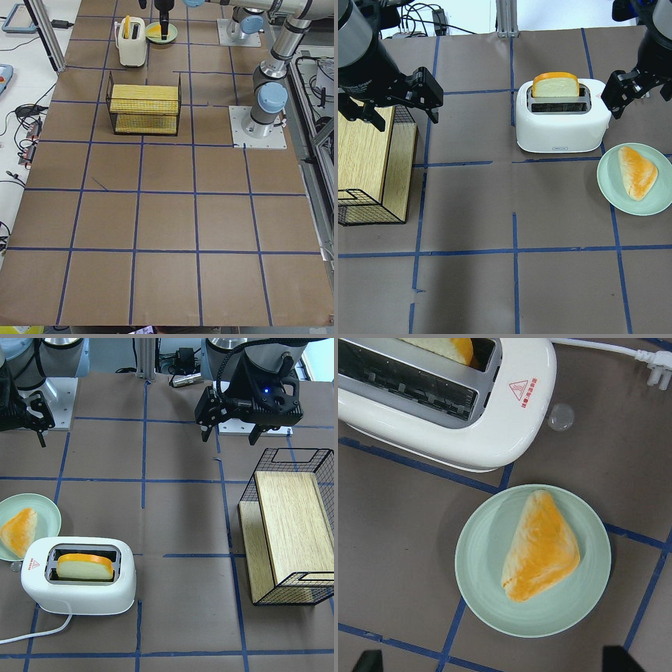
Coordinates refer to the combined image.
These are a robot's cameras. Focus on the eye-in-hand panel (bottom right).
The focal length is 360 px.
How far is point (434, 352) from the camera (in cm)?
29.9
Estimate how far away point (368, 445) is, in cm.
45.2
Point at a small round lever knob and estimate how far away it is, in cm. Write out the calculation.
Location: (561, 416)
Edges: (548, 417), (574, 417)
Apparent size = 574 − 548 = 26 px
Real size ≈ 2.3 cm
Distance from the camera = focal length × real size / apparent size = 360 × 2.3 / 26 = 31.8 cm
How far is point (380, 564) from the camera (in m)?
0.472
